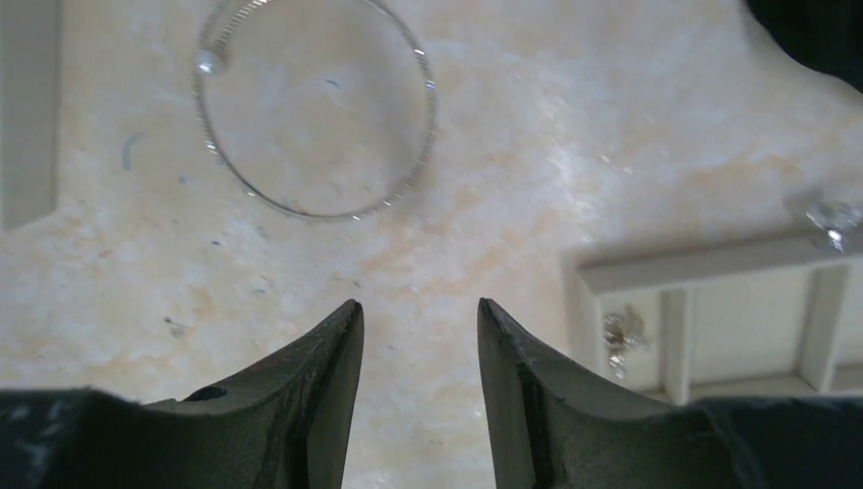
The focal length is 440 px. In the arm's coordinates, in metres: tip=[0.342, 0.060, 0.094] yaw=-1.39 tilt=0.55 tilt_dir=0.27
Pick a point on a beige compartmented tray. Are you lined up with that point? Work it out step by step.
Beige compartmented tray: pixel (747, 311)
Going straight down, the gripper lands at: (430, 238)
Offset right in the image ≈ 0.171 m
Offset up in the image ≈ -0.038 m
Image right, in the arm's axes = (cos(yaw), sin(yaw)) = (cos(-1.39), sin(-1.39)) = (0.180, -0.984)
Image up, in the arm's axes = (-sin(yaw), cos(yaw)) = (0.984, 0.180)
Move = offset right × image right + offset up × image up = 0.171 × (0.180, -0.984) + (-0.038) × (0.984, 0.180) = (-0.007, -0.175) m
Target = tip + move = (0.342, 0.060) + (-0.007, -0.175) = (0.335, -0.115) m
Distance to move = √((-0.007)² + (-0.175)²) = 0.175 m
Lined up (within 0.02 m)? 0.175 ≥ 0.02, so no
